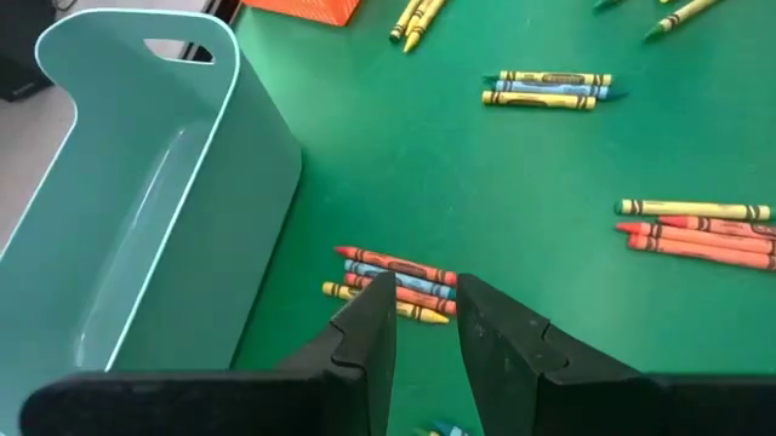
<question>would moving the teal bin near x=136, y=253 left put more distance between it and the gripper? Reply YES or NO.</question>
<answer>YES.</answer>
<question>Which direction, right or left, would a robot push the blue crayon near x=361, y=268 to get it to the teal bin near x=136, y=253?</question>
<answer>left</answer>
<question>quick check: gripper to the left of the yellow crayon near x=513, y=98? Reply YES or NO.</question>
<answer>YES.</answer>
